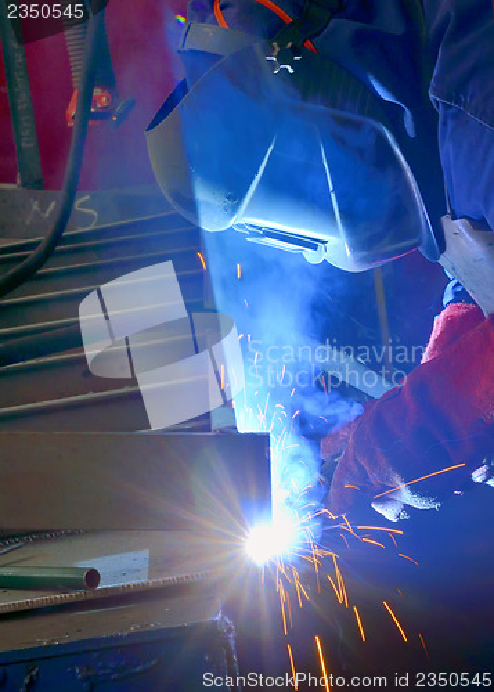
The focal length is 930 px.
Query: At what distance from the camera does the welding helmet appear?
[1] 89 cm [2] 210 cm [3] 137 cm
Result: [1] 89 cm
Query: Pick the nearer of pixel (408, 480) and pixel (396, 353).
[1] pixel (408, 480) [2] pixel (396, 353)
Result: [1] pixel (408, 480)
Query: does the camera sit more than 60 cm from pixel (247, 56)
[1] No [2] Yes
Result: [2] Yes
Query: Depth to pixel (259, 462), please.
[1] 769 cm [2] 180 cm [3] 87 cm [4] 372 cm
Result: [3] 87 cm
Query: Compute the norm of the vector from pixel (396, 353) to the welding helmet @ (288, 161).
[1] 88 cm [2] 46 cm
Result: [2] 46 cm
